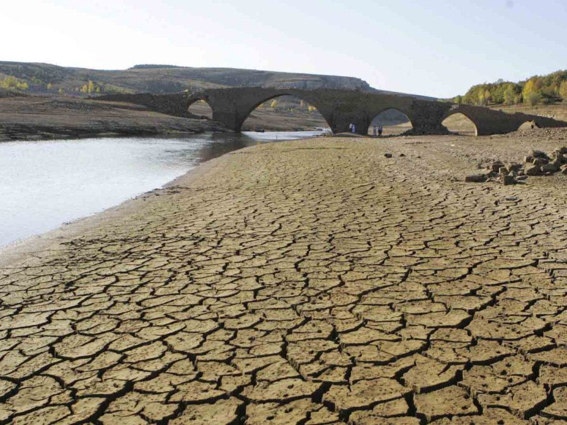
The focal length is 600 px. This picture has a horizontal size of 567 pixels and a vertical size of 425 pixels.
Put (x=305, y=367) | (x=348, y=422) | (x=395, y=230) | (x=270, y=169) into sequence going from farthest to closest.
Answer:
1. (x=270, y=169)
2. (x=395, y=230)
3. (x=305, y=367)
4. (x=348, y=422)

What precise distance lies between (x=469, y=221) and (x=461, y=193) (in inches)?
75.6

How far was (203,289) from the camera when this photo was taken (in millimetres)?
4252

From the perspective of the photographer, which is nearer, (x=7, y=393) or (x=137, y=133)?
(x=7, y=393)

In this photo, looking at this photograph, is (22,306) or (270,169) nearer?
(22,306)

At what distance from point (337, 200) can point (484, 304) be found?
4.33 metres

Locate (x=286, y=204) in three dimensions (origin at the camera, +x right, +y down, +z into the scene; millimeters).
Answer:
(37, -97, 7727)

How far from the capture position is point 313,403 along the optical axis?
8.57 ft

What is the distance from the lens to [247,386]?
2.78 metres

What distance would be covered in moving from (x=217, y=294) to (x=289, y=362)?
1.22 meters

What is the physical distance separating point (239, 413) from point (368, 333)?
1072mm

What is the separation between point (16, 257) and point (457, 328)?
4083 millimetres

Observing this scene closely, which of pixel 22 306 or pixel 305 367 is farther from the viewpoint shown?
pixel 22 306

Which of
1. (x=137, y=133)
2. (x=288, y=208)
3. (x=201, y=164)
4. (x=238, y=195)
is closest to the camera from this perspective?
(x=288, y=208)

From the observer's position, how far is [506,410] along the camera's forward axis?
250cm

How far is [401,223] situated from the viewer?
20.9 ft

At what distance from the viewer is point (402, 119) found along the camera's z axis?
74.5m

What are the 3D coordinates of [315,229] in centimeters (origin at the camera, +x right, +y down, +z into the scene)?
(33, 17, 618)

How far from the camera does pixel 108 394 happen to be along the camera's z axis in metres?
2.73

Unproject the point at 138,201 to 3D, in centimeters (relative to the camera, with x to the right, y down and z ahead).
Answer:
(-211, -16, 883)

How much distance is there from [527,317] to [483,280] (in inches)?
30.2

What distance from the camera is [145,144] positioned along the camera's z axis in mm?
24095

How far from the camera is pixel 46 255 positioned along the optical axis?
5.61m
